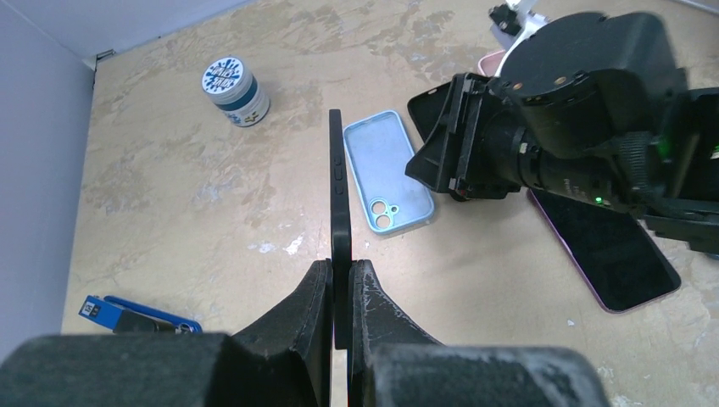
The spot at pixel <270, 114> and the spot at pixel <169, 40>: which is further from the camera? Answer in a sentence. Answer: Of the spot at pixel <270, 114> and the spot at pixel <169, 40>, the one sitting further away is the spot at pixel <169, 40>.
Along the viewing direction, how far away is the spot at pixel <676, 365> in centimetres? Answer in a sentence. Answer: Seen from the camera, the spot at pixel <676, 365> lies at a depth of 30.3 cm.
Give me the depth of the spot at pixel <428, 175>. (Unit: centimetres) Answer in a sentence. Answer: The spot at pixel <428, 175> lies at roughly 35.2 cm from the camera.
